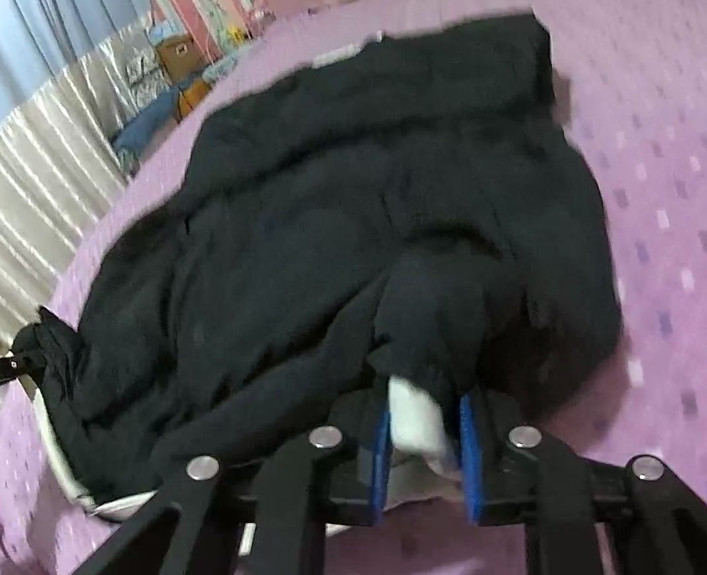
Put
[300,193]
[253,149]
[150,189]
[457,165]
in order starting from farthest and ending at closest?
[150,189]
[253,149]
[300,193]
[457,165]

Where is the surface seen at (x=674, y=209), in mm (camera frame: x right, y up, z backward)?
(208, 48, -201)

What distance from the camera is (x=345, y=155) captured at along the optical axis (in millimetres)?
346

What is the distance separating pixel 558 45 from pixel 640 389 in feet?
1.54

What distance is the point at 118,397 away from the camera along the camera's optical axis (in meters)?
0.28

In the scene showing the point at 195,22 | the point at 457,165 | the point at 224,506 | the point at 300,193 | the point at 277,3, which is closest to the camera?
the point at 224,506

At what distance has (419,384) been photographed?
111mm

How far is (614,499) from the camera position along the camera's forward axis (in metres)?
0.06

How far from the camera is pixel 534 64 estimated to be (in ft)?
0.97

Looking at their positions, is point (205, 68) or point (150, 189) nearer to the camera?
point (150, 189)

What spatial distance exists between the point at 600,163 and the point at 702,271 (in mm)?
126

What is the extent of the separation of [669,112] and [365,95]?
295 millimetres

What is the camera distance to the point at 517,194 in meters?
0.24

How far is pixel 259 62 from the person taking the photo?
1.07 meters

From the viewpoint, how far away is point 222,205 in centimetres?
39.9

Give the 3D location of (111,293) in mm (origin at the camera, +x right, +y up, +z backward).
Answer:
(-253, -11, -368)

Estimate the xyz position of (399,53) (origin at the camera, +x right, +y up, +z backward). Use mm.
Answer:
(42, 250, -384)

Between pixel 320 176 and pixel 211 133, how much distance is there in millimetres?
260

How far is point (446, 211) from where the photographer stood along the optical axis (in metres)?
0.26

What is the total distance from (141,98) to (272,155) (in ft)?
6.76

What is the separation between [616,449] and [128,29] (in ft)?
8.96

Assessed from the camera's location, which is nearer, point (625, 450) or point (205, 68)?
point (625, 450)

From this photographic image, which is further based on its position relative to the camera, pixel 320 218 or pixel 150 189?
pixel 150 189
